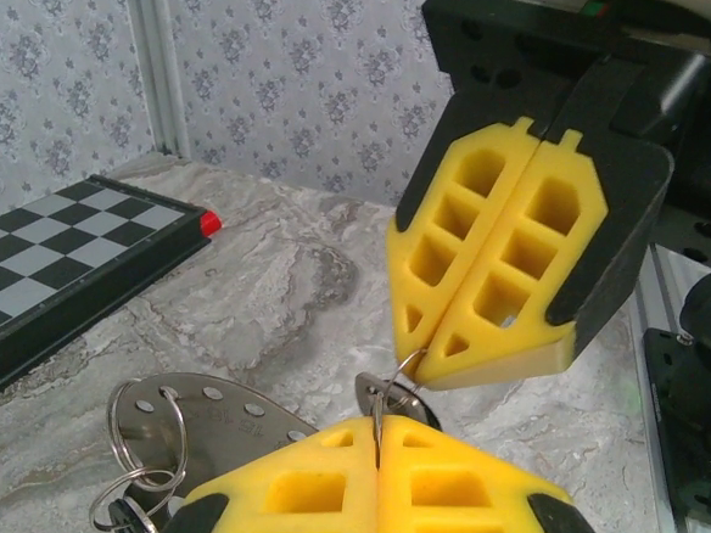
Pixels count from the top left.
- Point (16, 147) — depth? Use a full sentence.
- Point (16, 147) appears at a camera distance of 60.4 centimeters.
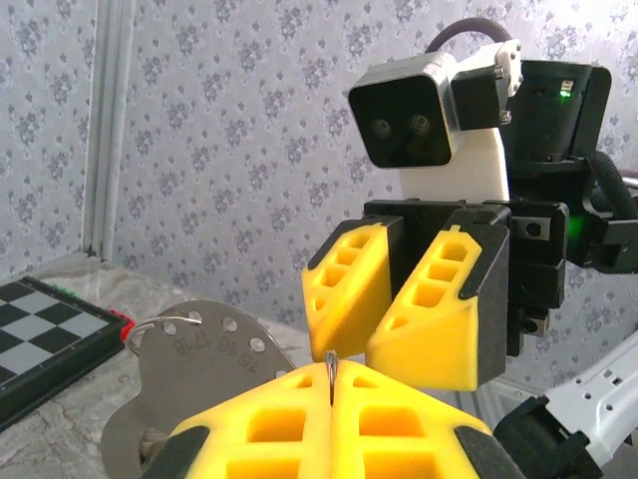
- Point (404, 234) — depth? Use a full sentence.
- Point (404, 234) appears at a camera distance of 18.6 centimeters.
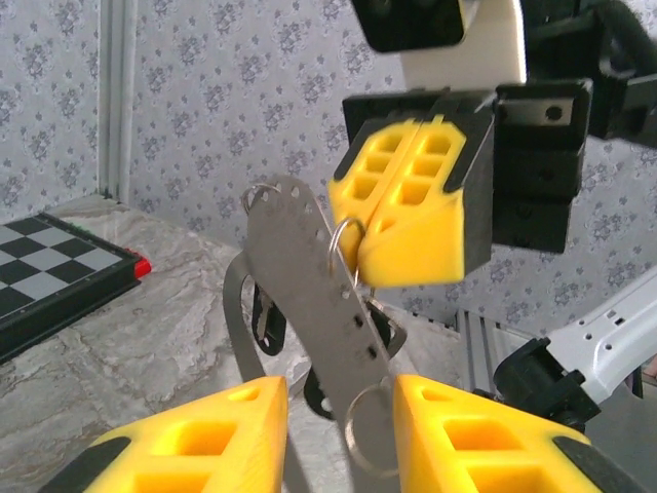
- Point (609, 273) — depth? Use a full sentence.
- Point (609, 273) appears at a camera distance of 65.6 centimeters.
